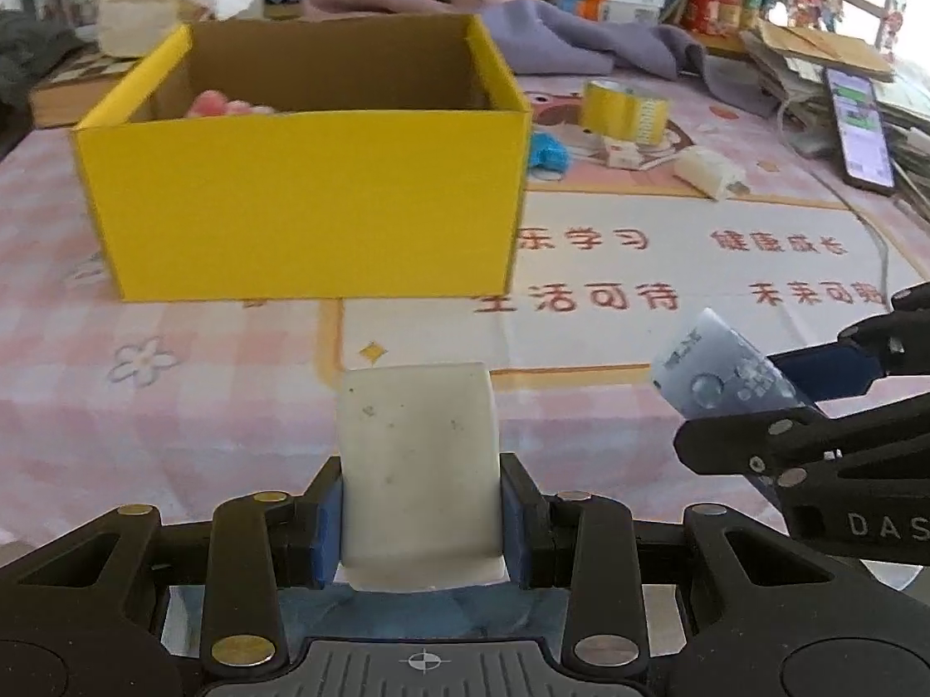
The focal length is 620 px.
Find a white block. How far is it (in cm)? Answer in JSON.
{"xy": [418, 461], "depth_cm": 13.0}
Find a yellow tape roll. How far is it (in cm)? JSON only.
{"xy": [625, 109], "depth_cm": 50.1}
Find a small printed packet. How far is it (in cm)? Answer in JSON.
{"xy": [625, 154], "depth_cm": 49.8}
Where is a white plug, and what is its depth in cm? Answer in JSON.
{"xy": [708, 173], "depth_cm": 47.1}
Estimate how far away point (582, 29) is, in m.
0.665
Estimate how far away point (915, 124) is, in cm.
55.7
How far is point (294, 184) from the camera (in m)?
0.303
